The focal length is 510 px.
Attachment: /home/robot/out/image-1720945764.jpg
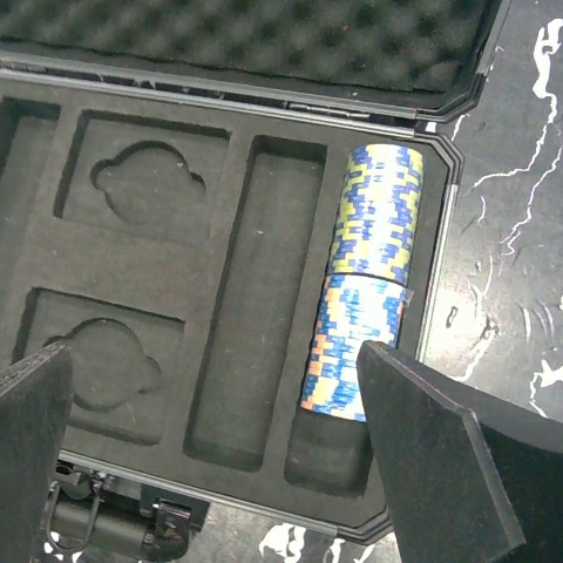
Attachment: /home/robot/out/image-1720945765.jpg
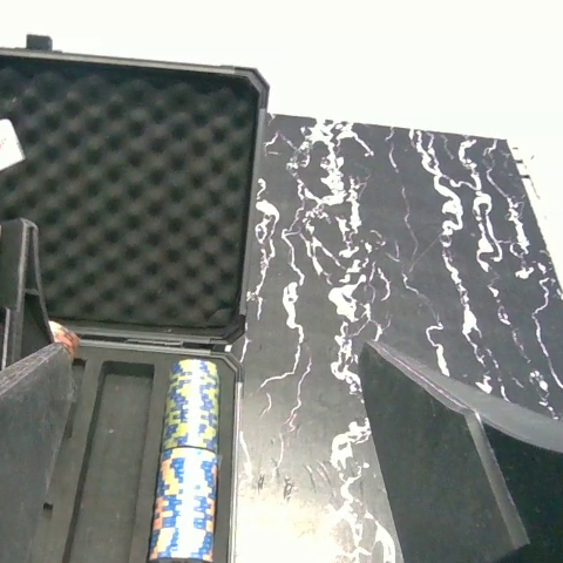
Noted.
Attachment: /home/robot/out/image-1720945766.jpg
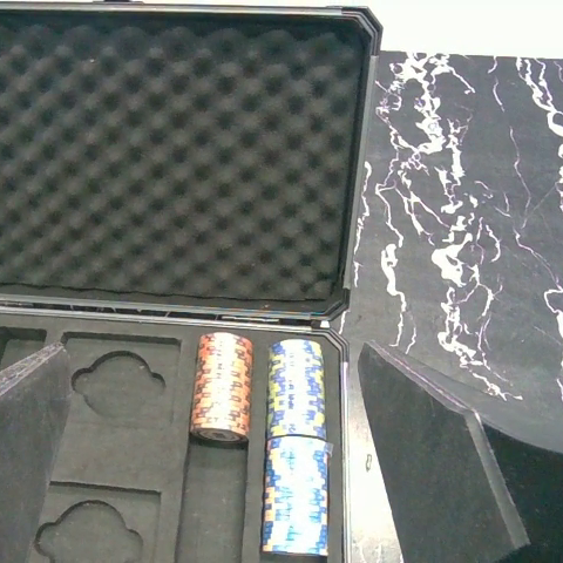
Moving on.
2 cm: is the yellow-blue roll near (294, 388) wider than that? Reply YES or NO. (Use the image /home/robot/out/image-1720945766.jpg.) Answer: YES
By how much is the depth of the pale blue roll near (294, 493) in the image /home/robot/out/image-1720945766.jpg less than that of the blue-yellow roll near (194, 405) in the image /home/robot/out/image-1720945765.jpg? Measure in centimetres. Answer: 5.3
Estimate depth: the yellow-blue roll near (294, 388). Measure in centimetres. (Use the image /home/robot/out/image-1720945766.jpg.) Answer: 34.0
